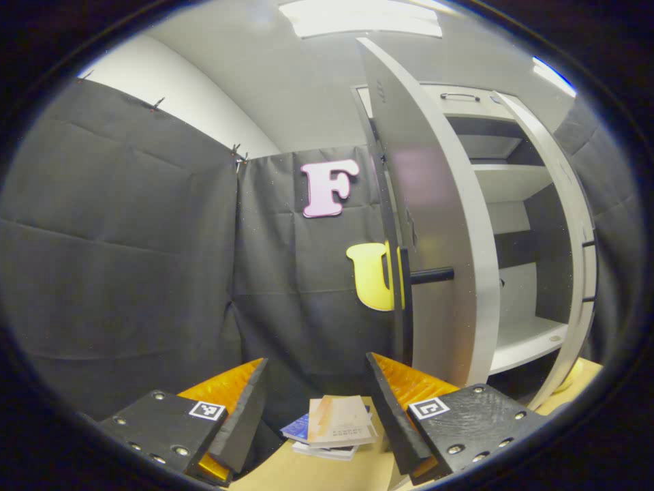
- the spot at (133, 318) z-depth: 47 cm
- excess range of the spot at (215, 299) relative to the spot at (180, 286): 15 cm
- proximity winner the spot at (334, 153) vs the spot at (135, 196): The spot at (135, 196)
- the spot at (374, 228) depth: 97 cm
- real distance the spot at (304, 278) to the spot at (215, 299): 41 cm
- the spot at (304, 278) z-depth: 93 cm
